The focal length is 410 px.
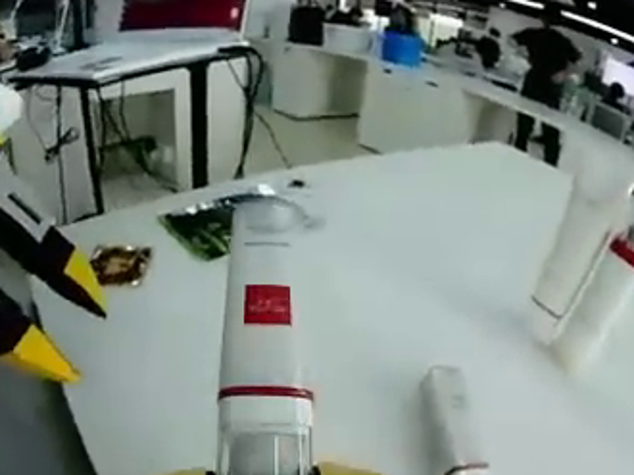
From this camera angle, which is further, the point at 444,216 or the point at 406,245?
the point at 444,216

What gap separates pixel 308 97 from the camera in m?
3.704

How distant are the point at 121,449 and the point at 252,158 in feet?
8.629

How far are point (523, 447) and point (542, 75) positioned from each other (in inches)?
150.99

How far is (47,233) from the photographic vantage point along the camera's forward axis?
0.201 meters

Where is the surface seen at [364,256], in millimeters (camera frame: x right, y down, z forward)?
(49, 19, 423)

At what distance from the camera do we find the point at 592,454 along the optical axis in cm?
23.3

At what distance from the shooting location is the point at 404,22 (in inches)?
176.19

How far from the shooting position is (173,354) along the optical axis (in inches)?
10.75

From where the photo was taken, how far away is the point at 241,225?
15.3 cm

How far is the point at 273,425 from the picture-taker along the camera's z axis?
103 mm

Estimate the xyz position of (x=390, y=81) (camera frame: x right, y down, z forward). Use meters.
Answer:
(0.569, -1.165, 2.854)

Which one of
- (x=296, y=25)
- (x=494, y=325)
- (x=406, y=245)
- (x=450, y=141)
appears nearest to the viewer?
(x=494, y=325)

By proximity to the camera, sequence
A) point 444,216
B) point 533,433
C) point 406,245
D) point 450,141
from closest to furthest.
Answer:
point 533,433
point 406,245
point 444,216
point 450,141

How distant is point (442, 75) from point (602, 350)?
2.892 metres

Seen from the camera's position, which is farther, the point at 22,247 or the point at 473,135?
the point at 473,135

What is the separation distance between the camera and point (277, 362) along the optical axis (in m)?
0.115

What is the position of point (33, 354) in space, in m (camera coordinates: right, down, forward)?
(-0.148, 0.058, 0.169)

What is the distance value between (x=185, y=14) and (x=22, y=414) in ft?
2.036

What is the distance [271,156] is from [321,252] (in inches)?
97.17

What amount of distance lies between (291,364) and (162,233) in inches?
13.48

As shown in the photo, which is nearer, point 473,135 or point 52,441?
point 52,441

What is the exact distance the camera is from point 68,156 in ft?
4.981
